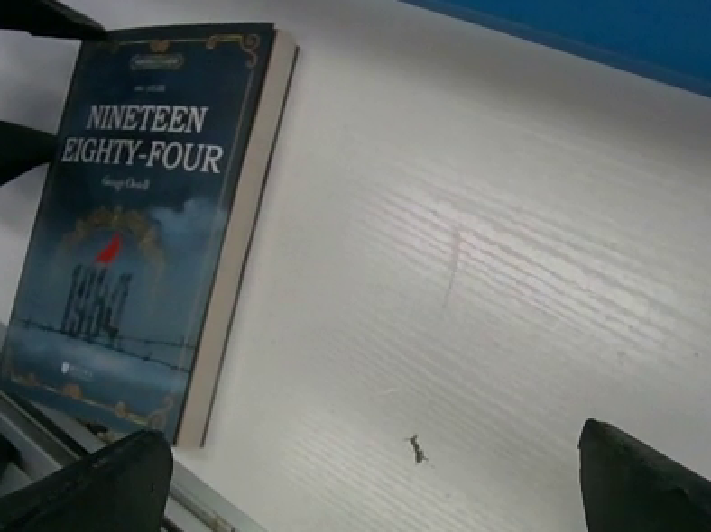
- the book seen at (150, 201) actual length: 8.3 inches
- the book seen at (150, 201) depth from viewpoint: 14.2 inches
